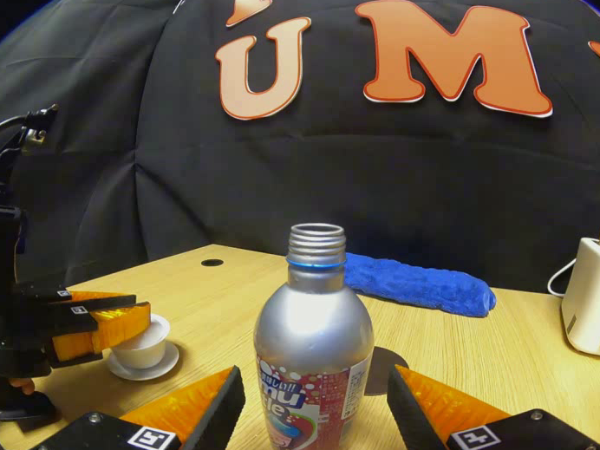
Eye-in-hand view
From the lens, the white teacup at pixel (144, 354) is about 22.8 centimeters away.
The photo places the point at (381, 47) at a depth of 44.1 centimeters.
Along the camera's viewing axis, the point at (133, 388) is 21.3 centimeters out.
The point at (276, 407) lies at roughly 12.6 centimeters from the camera.
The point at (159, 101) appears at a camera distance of 72.5 centimeters.
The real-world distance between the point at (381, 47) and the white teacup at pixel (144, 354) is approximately 68.5 centimeters.
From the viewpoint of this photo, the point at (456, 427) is 6.5 centimeters away.
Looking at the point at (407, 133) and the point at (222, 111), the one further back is the point at (222, 111).
